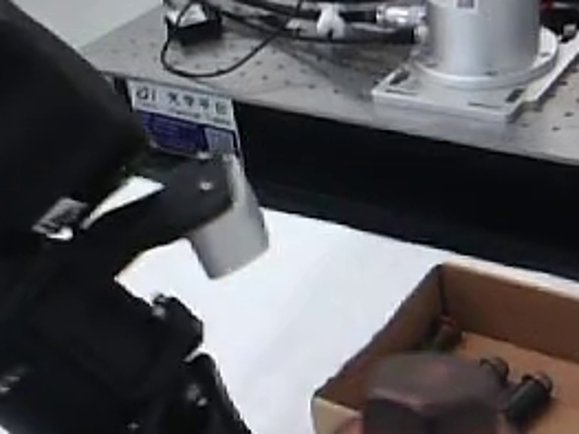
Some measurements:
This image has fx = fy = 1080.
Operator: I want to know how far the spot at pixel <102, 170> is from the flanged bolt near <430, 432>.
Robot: Roughly 270 mm.
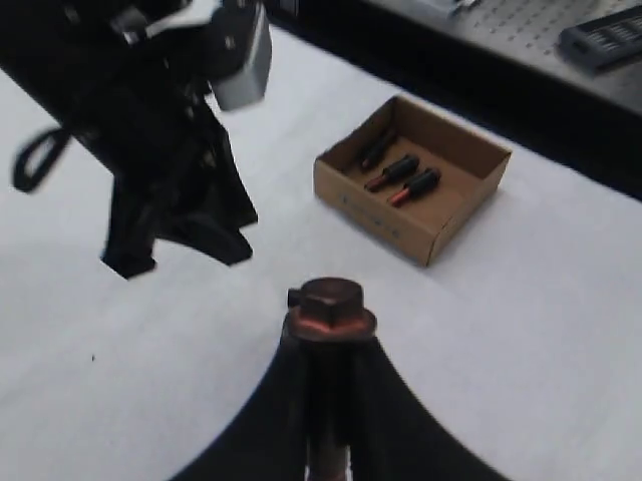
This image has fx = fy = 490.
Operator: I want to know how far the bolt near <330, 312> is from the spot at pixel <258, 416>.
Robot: Roughly 26 mm.
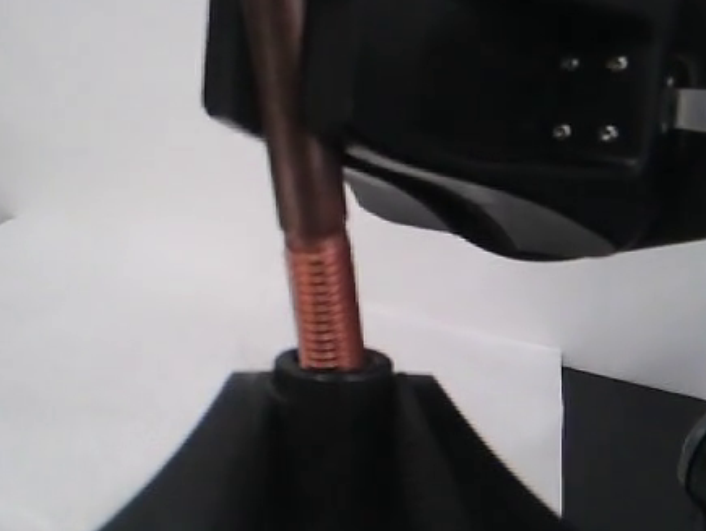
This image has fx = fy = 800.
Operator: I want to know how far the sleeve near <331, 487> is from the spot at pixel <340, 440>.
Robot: Roughly 6 mm.
